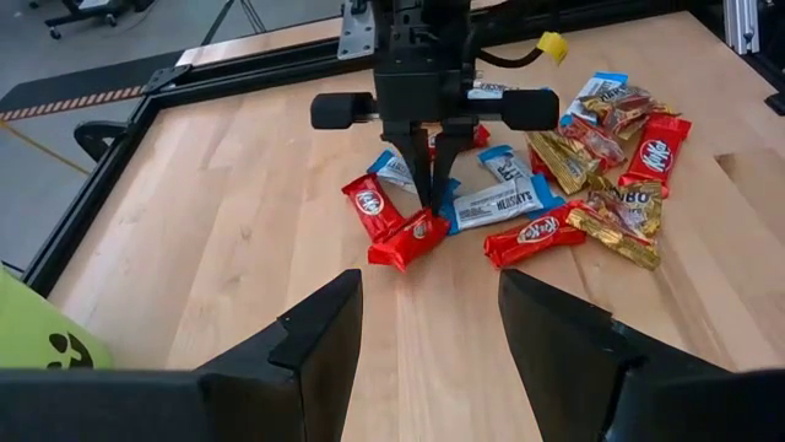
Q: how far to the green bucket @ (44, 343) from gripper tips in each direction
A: Left: 24.4 centimetres, down: 10.8 centimetres and forward: 12.2 centimetres
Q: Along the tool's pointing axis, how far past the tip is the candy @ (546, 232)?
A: 18.8 centimetres
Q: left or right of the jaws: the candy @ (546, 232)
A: Right
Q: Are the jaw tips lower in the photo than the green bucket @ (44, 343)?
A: No
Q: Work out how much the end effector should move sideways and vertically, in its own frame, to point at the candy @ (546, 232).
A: Right: 10.5 centimetres and down: 5.4 centimetres
